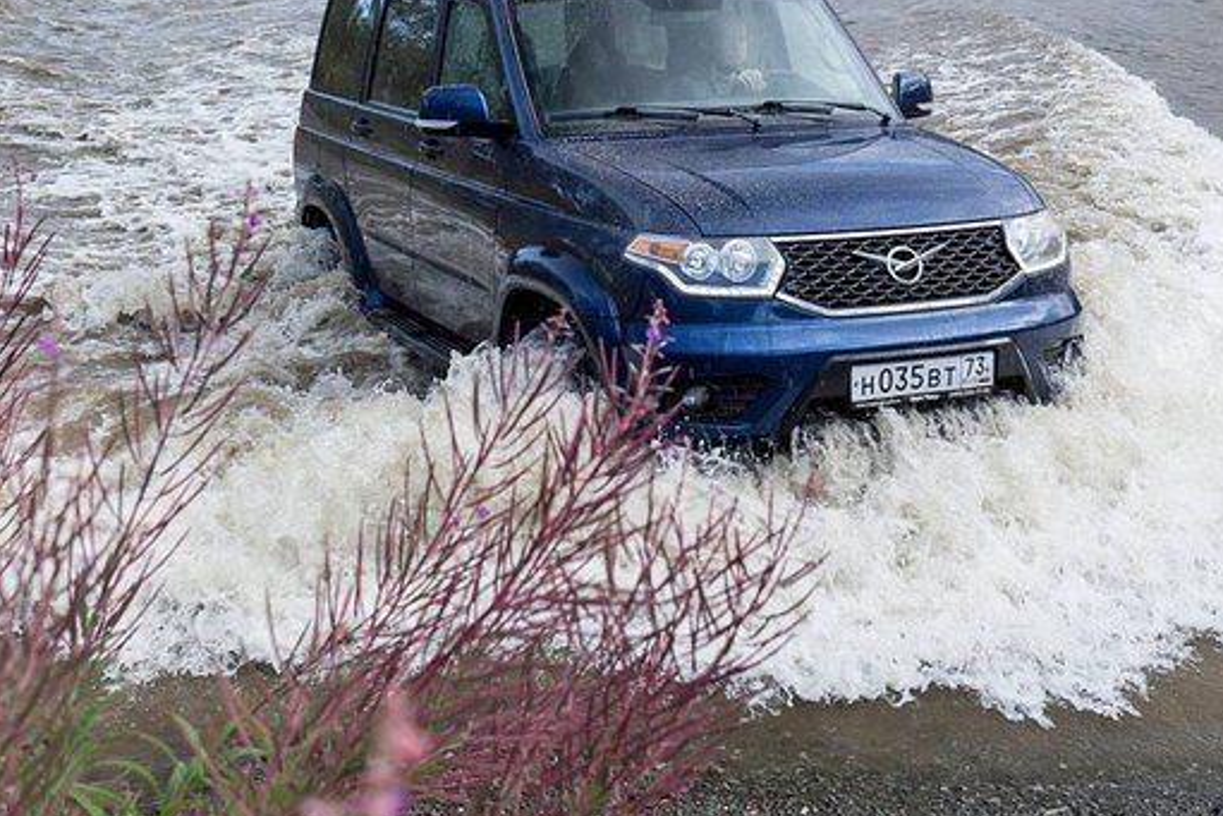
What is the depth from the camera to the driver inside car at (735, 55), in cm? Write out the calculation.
Edge pixels: (736, 13), (742, 97)
Actual size parallel to the image plane ≈ 35.0 cm
Apparent size = √((742 − 736)² + (97 − 13)²) = 84 px
Focal length ≈ 1890 px
Depth = focal length × actual size / apparent size = 1890 × 35.0 / 84 = 787.5 cm
